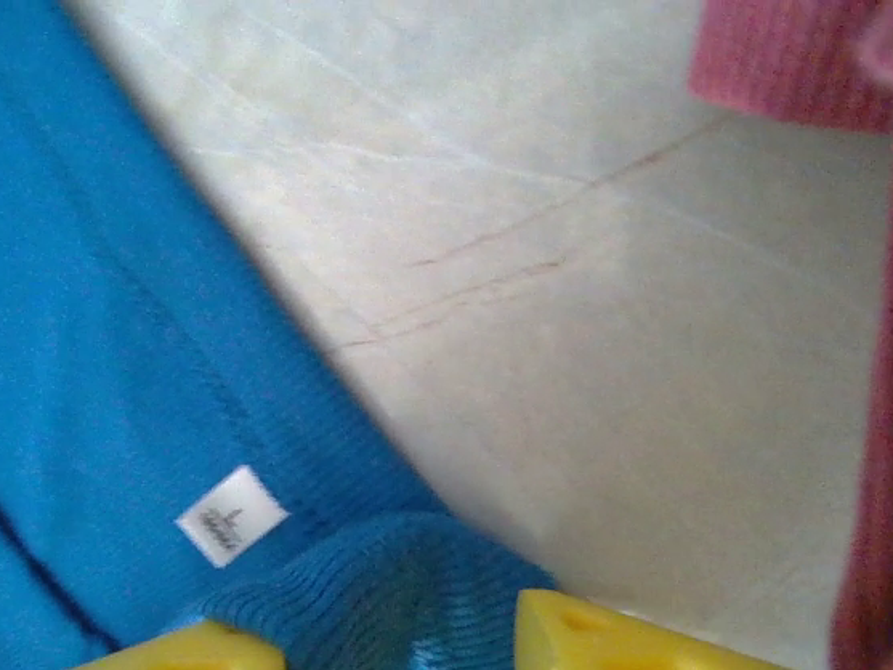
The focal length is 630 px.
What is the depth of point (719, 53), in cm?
6.0
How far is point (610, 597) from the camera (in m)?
0.096
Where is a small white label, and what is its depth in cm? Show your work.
Location: (231, 515)
Edge pixels: (210, 492), (252, 544)
Apparent size = sqrt((252 - 210)^2 + (544 - 492)^2) = 67 px
True size: about 1.3 cm
Distance from the camera = focal length * true size / apparent size = 630 * 1.3 / 67 = 12.2 cm
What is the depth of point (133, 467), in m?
0.125
